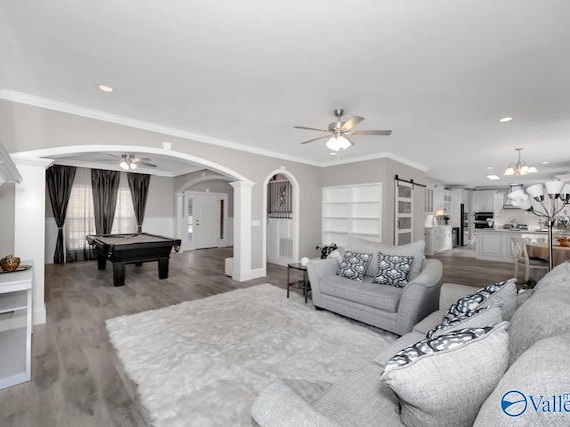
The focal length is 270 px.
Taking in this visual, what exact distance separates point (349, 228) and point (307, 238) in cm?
106

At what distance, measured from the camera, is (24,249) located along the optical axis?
3.14 metres

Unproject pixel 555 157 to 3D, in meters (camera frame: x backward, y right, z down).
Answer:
(-6.03, 6.06, -1.26)

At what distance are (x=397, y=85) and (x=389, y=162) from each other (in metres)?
3.25

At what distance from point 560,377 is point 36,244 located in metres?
4.46

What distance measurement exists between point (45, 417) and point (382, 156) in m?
6.03

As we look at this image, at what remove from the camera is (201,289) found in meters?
4.66

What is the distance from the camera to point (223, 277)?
5525mm

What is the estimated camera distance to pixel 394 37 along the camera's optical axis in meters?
2.08

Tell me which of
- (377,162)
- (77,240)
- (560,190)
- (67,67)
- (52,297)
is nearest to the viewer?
(67,67)

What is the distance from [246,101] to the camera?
327 cm

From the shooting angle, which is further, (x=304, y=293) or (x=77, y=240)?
(x=77, y=240)

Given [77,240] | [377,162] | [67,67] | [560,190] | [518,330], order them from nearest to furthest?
1. [518,330]
2. [67,67]
3. [560,190]
4. [377,162]
5. [77,240]

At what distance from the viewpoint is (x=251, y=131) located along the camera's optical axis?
4.41 meters

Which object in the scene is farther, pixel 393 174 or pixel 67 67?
pixel 393 174

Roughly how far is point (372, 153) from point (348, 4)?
429cm

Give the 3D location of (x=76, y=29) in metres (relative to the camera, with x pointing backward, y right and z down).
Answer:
(-2.03, -1.59, -1.40)

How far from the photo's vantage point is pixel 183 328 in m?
3.07

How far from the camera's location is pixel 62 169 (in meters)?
6.93

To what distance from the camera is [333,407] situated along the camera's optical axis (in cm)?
123

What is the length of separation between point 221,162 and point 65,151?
7.49ft

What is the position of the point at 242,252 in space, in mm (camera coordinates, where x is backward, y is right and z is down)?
(-5297, -829, 772)

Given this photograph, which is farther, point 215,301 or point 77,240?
point 77,240
